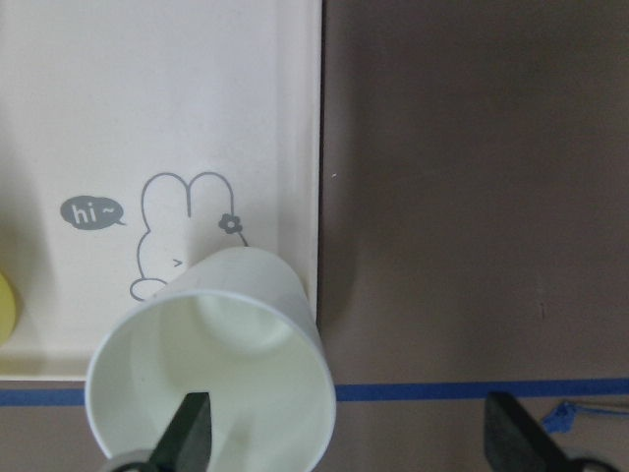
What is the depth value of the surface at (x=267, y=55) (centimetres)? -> The distance from the camera to the surface at (x=267, y=55) is 19.2 centimetres.
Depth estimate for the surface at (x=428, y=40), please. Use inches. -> Relative to the camera, the surface at (x=428, y=40) sits at a depth of 7.6 inches.
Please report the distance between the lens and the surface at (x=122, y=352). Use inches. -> The distance from the camera to the surface at (x=122, y=352) is 5.8 inches.
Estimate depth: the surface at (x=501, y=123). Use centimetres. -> The range from the camera to the surface at (x=501, y=123) is 20.2 centimetres.
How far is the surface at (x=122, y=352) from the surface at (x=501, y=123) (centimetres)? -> Taking depth into account, the surface at (x=122, y=352) and the surface at (x=501, y=123) are 17.8 centimetres apart.
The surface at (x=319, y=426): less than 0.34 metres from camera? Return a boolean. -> True
